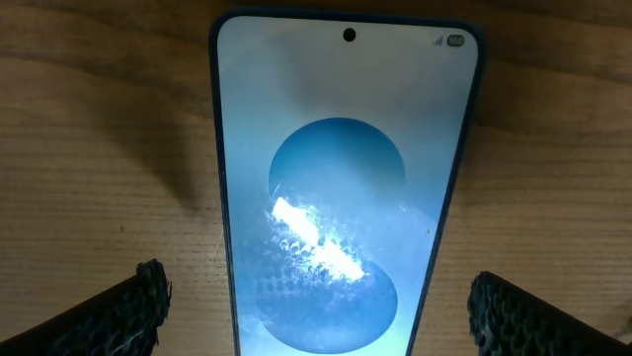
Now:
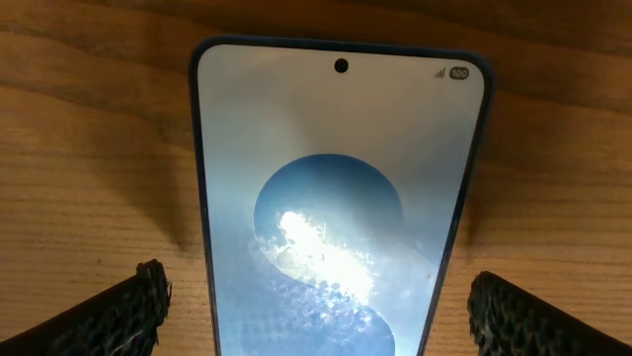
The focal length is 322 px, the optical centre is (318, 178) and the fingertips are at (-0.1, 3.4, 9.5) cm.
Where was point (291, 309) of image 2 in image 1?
[302, 266]
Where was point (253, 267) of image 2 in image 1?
[267, 227]
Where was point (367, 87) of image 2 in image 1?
[373, 55]
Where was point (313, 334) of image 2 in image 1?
[322, 290]
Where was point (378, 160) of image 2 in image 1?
[382, 123]
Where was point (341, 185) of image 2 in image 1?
[349, 147]
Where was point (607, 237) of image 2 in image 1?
[589, 195]
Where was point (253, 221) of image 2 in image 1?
[267, 183]
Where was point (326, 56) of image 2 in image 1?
[335, 26]
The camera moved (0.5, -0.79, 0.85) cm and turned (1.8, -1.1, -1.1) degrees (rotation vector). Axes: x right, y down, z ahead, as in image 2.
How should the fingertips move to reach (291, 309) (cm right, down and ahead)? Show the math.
In image 1: (302, 266)
Lens distortion: small
Corrected for the turn = (302, 266) rotated by (-1.8, 1.1, 1.1) degrees = (306, 277)
Shift in y = 277 − 309 = -32 px
Pixels from centre = 277 − 178 = 99 px
Depth = (focal length × move down − pixels from centre × move ahead) / shift = (322 × (-0.79) − 99 × 0.85) / (-32) = (-254.38 − 84.15) / (-32) = -338.53 / (-32) = 10.6 cm
Right of the camera = (x − centre x) × depth / focal length = (291 − 318) × 10.6 / 322 = -0.9 cm
Down from the camera = (y − centre y) × depth / focal length = (309 − 178) × 10.6 / 322 = 4.3 cm
From the fingertips = (right, down, depth) − fingertips = (-0.9, 4.3, 10.6) − (-0.1, 3.4, 9.5) = (-0.8, 0.9, 1.1) cm
Between the fingers? maybe
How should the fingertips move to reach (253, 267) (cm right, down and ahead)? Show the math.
In image 1: (267, 227)
Lens distortion: small
Corrected for the turn = (267, 227) rotated by (-1.8, 1.1, 1.1) degrees = (272, 236)
Shift in y = 236 − 267 = -31 px
Pixels from centre = 236 − 178 = 58 px
Depth = (focal length × move down − pixels from centre × move ahead) / shift = (322 × (-0.79) − 58 × 0.85) / (-31) = (-254.38 − 49.3) / (-31) = -303.68 / (-31) = 9.8 cm
Right of the camera = (x − centre x) × depth / focal length = (253 − 318) × 9.8 / 322 = -2.0 cm
Down from the camera = (y − centre y) × depth / focal length = (267 − 178) × 9.8 / 322 = 2.7 cm
From the fingertips = (right, down, depth) − fingertips = (-2.0, 2.7, 9.8) − (-0.1, 3.4, 9.5) = (-1.9, -0.7, 0.3) cm
Between the fingers? maybe
